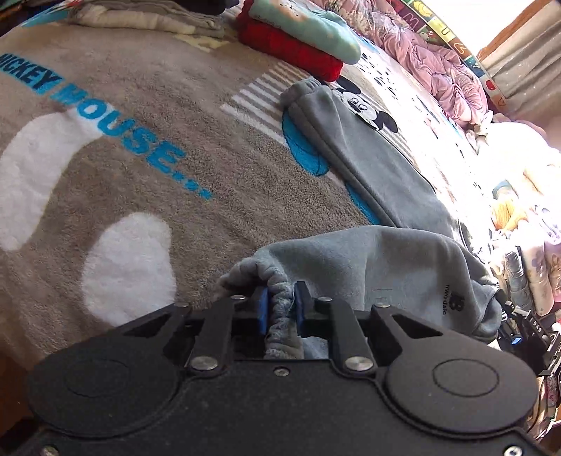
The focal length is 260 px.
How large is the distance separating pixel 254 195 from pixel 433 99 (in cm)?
145.3

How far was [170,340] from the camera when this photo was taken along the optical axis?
0.068m

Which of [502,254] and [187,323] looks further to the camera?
[502,254]

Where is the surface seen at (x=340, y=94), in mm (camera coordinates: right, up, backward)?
(110, 246, -438)

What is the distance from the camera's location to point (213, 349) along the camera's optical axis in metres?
0.066

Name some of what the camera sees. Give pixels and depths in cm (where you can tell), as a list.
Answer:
- folded red sweater [290, 52]: 36.5 cm
- grey sweatpants [379, 266]
- folded teal sweater [309, 31]: 33.2 cm
- mickey mouse blanket [133, 182]: 16.9 cm
- rumpled pink quilt [438, 63]: 114.0 cm

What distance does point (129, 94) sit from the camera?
0.196 metres

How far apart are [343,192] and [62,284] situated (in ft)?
0.920

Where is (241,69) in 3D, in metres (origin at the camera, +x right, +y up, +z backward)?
(-0.055, 0.210, -0.305)

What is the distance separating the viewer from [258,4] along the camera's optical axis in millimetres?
287

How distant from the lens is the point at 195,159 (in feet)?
0.683

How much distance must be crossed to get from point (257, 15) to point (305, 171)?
26.6 centimetres

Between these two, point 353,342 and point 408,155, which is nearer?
point 353,342

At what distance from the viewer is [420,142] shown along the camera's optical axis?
581mm

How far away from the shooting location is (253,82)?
30.4 cm

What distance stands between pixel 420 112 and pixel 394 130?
0.425 metres

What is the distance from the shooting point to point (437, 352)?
0.057m

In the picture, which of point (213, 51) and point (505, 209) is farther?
point (505, 209)
